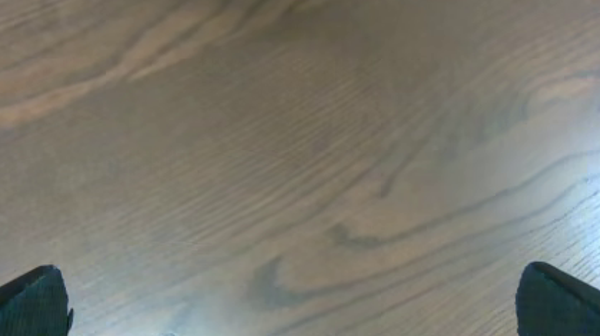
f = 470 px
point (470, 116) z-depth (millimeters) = 431
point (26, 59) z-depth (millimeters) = 353
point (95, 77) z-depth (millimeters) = 363
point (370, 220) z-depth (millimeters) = 403
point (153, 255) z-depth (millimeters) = 364
